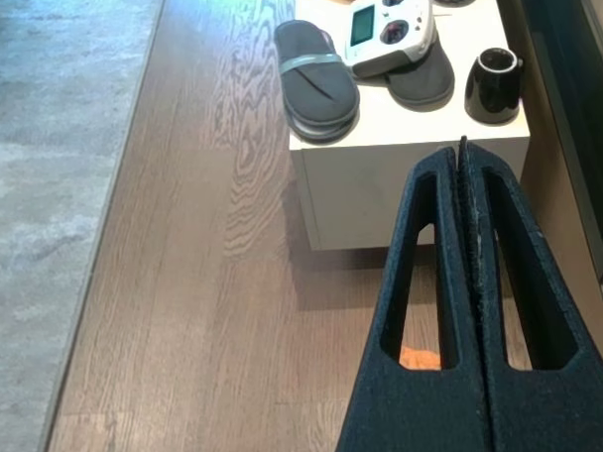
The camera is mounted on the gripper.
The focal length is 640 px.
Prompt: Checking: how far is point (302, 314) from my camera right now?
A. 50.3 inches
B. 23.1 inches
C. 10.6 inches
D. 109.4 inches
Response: A. 50.3 inches

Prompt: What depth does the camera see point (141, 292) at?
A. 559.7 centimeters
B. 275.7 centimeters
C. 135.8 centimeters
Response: C. 135.8 centimeters

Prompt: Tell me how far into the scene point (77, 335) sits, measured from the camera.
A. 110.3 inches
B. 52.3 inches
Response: B. 52.3 inches

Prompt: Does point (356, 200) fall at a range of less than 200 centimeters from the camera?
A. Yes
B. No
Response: A. Yes

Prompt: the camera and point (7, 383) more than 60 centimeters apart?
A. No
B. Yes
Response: B. Yes

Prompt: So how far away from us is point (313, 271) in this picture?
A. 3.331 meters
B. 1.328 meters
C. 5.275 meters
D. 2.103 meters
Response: B. 1.328 meters

